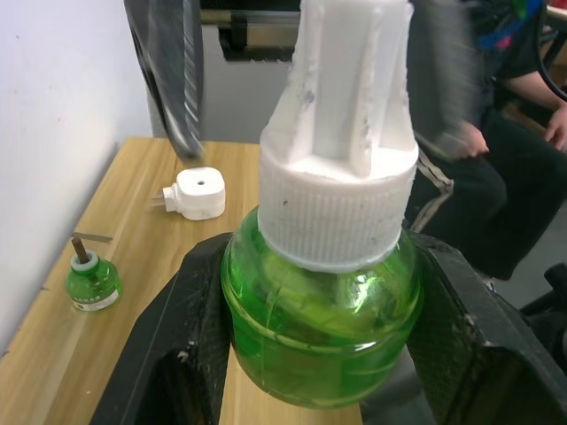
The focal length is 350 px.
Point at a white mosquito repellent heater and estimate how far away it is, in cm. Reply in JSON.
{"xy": [198, 193], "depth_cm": 37.1}
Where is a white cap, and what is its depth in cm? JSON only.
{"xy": [338, 178], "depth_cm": 5.3}
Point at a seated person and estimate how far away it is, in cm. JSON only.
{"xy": [517, 134], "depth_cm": 90.2}
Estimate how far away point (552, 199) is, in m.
0.909
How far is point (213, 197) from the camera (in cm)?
38.0
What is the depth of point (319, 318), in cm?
6.1
